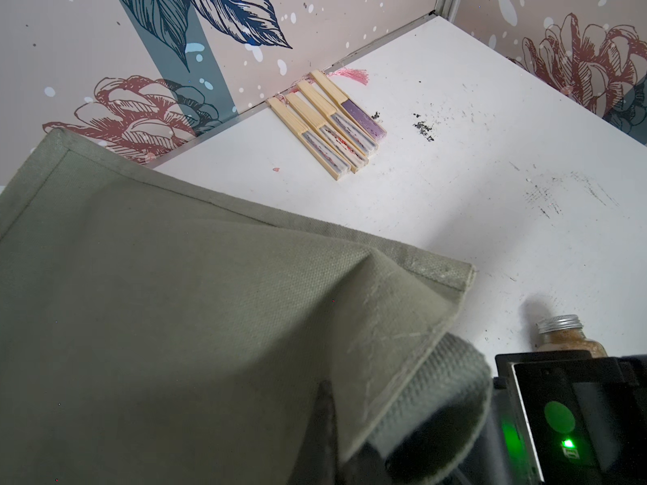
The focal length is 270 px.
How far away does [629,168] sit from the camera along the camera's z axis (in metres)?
0.433

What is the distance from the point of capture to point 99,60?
0.364 m

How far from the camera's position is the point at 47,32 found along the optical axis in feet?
1.057

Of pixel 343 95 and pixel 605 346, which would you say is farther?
pixel 343 95

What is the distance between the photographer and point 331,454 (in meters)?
0.064

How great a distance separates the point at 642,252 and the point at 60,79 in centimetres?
82.1

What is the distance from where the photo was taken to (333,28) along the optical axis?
21.05 inches

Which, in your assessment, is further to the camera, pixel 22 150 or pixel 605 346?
pixel 22 150

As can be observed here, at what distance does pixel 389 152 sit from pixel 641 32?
45.3 cm

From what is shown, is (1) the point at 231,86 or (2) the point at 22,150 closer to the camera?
(2) the point at 22,150

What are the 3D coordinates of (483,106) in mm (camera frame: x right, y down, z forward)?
(305, -242, 499)

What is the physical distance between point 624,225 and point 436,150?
0.298 meters

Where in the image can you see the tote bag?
(160,315)

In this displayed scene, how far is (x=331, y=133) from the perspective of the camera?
1.542 ft

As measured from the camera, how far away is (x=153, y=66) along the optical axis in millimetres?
403

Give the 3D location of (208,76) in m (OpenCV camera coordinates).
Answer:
(-0.190, -0.260, 0.458)

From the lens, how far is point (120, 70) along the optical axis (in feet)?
1.261

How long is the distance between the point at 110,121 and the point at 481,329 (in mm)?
590
